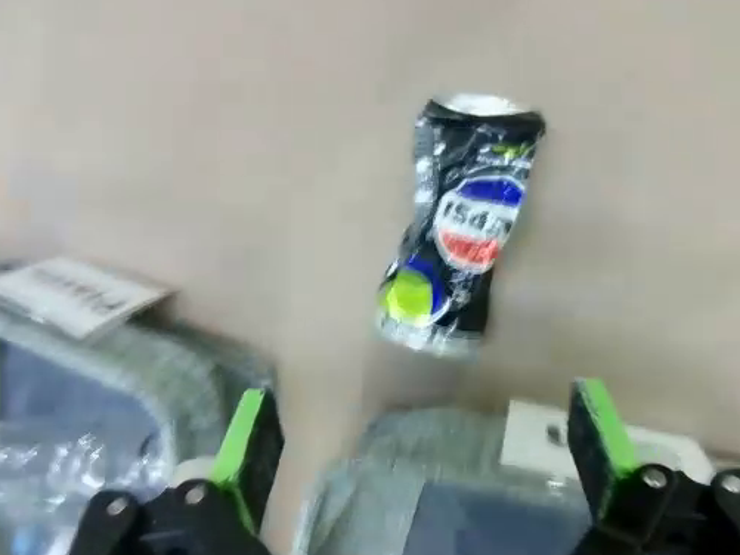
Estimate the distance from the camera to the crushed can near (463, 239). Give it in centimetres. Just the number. 25
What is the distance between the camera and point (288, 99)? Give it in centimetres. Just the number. 33
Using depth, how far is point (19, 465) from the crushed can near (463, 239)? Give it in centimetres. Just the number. 40
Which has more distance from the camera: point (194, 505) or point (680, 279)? point (680, 279)
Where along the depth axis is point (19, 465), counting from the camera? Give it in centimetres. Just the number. 37
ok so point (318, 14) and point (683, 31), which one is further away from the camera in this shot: point (318, 14)
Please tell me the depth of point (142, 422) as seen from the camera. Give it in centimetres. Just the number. 34
